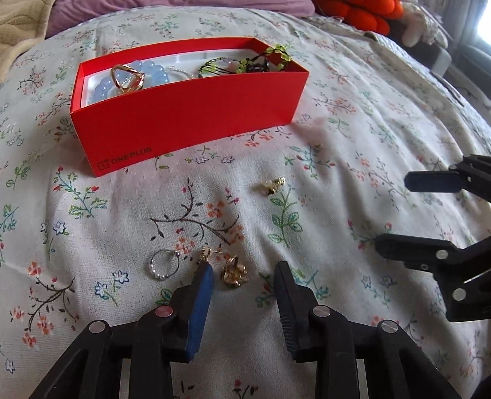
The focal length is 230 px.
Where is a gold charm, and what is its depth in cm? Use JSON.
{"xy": [234, 273], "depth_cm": 11.8}
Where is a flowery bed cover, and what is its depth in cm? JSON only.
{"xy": [80, 237], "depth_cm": 10.7}
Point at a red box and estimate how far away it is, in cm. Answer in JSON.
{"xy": [171, 117], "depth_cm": 13.6}
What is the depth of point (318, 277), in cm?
12.4
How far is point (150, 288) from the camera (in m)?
0.106
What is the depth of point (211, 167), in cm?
15.3
